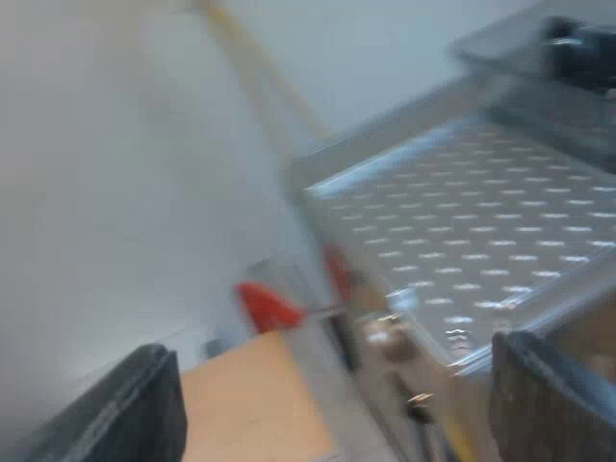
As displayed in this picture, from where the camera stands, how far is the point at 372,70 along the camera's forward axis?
70.4cm

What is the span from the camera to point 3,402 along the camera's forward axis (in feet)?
2.572

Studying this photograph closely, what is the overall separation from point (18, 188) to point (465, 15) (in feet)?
1.822

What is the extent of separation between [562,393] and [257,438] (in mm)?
647

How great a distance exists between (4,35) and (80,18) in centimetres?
7.4

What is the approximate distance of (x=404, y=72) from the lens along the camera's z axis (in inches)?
28.31

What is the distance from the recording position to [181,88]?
65.1 cm

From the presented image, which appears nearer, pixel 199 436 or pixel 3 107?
pixel 3 107

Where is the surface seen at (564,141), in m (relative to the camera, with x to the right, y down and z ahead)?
(0.199, -0.084, 0.472)

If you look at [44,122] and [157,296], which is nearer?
[44,122]

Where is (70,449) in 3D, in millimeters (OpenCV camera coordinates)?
(-33, 27, 79)

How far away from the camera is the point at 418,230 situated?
0.430 meters

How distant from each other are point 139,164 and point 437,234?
1.311ft

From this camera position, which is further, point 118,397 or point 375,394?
point 375,394

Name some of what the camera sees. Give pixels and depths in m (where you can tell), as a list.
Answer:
- espresso machine (481, 231): 0.409 m
- table (250, 404): 0.740 m
- bean hopper (577, 48)

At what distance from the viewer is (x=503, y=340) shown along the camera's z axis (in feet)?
0.364

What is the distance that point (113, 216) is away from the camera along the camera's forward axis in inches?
27.57

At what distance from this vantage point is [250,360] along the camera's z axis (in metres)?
0.805
